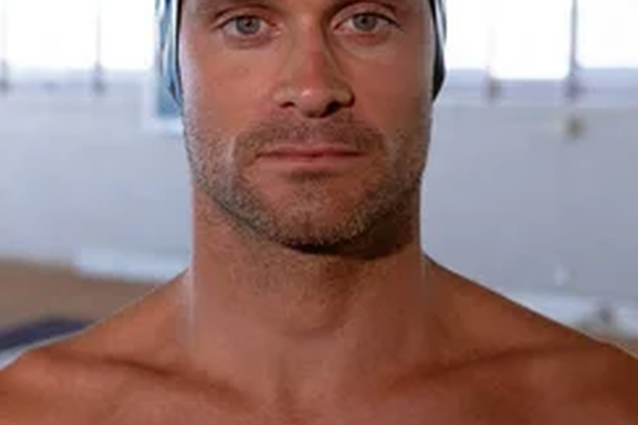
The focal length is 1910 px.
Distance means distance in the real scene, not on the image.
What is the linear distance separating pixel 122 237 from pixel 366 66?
17.7 m

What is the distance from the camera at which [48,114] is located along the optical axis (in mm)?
20027

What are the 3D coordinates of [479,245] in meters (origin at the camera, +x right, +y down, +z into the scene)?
(1.32, 0.27, 15.76)

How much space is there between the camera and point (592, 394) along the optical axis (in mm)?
1583

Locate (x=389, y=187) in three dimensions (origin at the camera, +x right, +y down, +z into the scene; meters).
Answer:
(0.05, -0.02, 1.47)

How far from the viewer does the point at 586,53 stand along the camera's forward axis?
15115 mm

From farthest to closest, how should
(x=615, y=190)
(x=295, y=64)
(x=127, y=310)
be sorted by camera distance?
(x=615, y=190) > (x=127, y=310) > (x=295, y=64)

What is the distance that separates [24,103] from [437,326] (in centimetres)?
1900

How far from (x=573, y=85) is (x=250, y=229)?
13.8m

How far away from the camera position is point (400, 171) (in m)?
1.47

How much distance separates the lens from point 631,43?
14769 mm

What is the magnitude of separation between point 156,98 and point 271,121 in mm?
16941

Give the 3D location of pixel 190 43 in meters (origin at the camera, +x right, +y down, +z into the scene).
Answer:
(-0.10, -0.13, 1.50)

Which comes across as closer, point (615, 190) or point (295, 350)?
point (295, 350)

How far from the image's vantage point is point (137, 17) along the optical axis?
19180 mm

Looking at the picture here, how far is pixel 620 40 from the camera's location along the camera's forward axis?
1483 centimetres

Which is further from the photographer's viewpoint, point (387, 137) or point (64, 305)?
point (64, 305)

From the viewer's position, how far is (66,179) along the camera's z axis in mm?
19708

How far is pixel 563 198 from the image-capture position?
15102 millimetres

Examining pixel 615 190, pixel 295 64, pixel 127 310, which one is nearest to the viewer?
pixel 295 64

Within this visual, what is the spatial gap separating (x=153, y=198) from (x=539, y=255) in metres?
4.81

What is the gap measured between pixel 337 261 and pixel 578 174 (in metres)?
13.6
